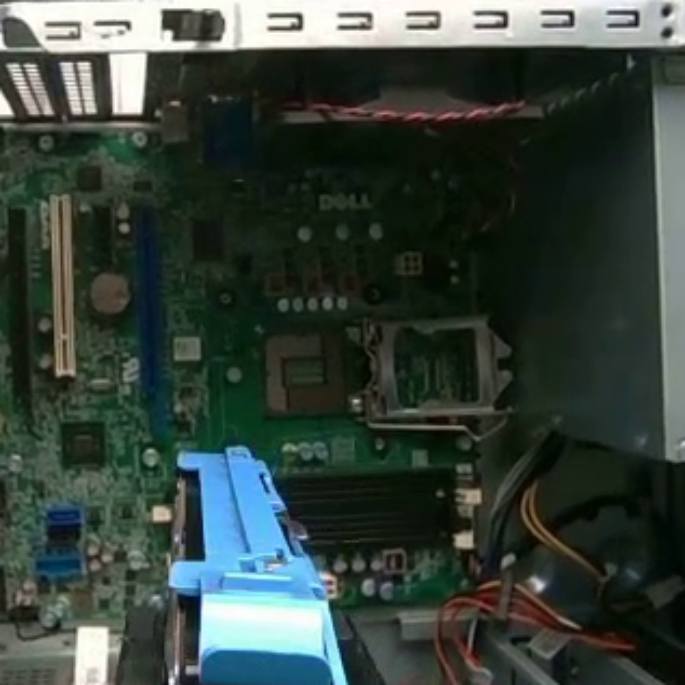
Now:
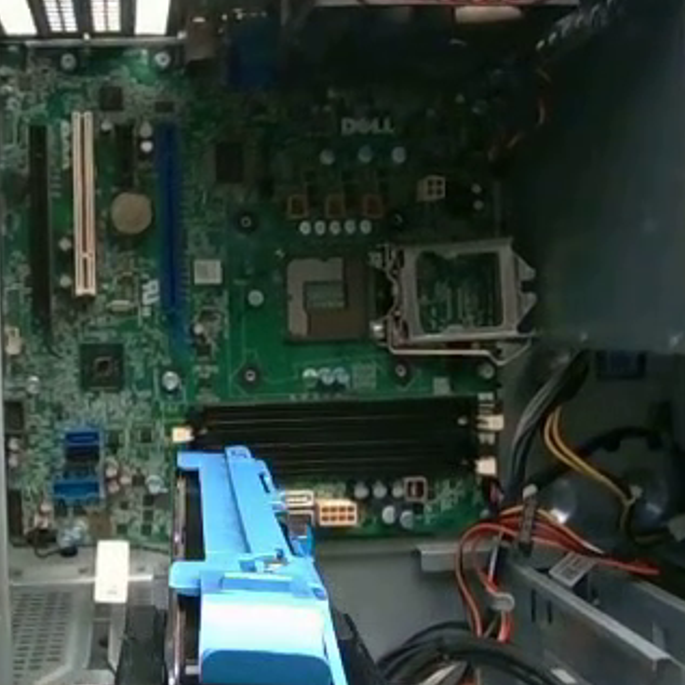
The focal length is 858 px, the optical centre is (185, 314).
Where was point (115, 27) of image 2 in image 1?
[92, 110]
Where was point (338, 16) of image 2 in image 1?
[305, 127]
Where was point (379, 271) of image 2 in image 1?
[357, 346]
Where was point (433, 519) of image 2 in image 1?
[412, 589]
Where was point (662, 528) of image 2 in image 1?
[640, 595]
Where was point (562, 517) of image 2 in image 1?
[540, 586]
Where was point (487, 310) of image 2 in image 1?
[464, 382]
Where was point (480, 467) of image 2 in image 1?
[459, 541]
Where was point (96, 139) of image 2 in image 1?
[74, 220]
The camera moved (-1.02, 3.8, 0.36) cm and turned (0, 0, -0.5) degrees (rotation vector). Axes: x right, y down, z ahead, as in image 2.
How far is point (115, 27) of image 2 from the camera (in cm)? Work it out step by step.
In image 1: (92, 110)
Lens distortion: small
Corrected for the turn = (92, 110) rotated by (0, 0, 0.5) degrees = (94, 109)
Disparity in y = 109 − 27 = 82 px
Pixels from centre = 109 − 314 = -205 px
Depth = (focal length × move down − pixels from centre × move ahead) / disparity = (858 × 3.8 − (-205) × 0.36) / 82 = (3260.4 − (-73.8)) / 82 = 3334.2 / 82 = 40.7 cm
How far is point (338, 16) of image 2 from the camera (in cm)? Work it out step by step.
In image 1: (305, 127)
Lens distortion: small
Corrected for the turn = (305, 127) rotated by (0, 0, 0.5) degrees = (307, 128)
Disparity in y = 128 − 16 = 112 px
Pixels from centre = 128 − 314 = -186 px
Depth = (focal length × move down − pixels from centre × move ahead) / disparity = (858 × 3.8 − (-186) × 0.36) / 112 = (3260.4 − (-66.96)) / 112 = 3327.36 / 112 = 29.7 cm
